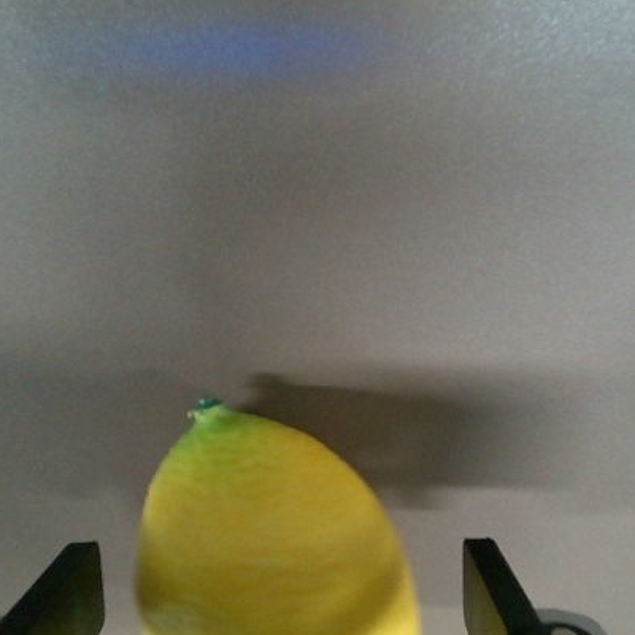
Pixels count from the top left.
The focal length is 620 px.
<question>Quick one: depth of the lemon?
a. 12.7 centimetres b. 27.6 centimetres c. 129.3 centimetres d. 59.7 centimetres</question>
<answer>a</answer>
